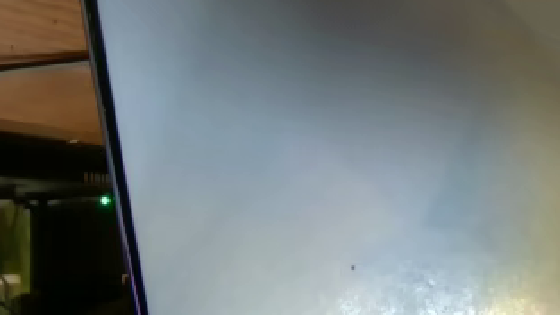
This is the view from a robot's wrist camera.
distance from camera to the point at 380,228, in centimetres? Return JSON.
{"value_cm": 7.6}
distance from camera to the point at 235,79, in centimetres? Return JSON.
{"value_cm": 7.0}
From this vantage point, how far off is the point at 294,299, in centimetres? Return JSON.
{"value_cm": 8.3}
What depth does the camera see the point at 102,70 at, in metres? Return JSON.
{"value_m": 0.072}
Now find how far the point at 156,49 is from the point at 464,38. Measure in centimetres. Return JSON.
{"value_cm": 3.5}
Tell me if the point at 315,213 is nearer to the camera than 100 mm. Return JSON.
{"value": true}
